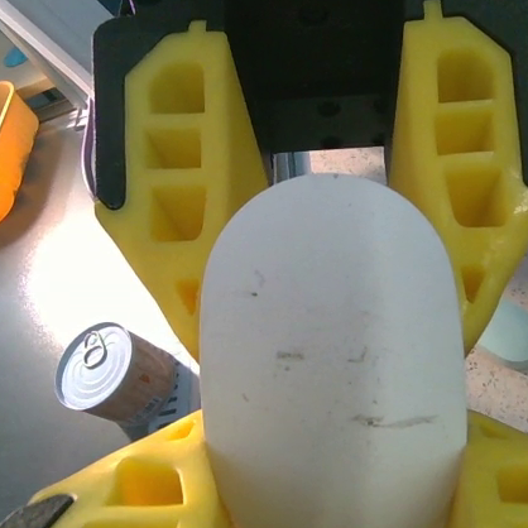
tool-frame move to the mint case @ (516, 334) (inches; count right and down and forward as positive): (5, 5, 9)
